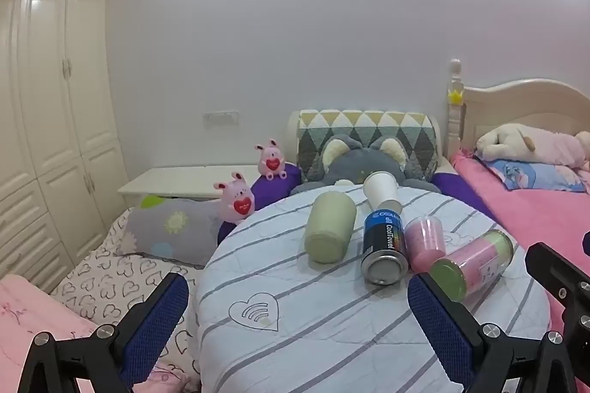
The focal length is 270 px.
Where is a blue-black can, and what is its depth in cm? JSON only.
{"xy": [384, 261], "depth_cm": 32.2}
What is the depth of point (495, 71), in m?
0.998
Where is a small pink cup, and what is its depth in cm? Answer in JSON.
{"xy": [425, 242], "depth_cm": 34.0}
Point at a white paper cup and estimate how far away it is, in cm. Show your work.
Position in the image: (379, 188)
Edges: (367, 197), (397, 190)
Span in pixels = sqrt((397 - 367)**2 + (197 - 190)**2) = 31 px
Real span ~ 6.0 cm
Distance = focal length * real span / span in pixels = 270 * 6.0 / 31 = 52.3 cm
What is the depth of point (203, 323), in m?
0.304
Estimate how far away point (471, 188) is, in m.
0.918
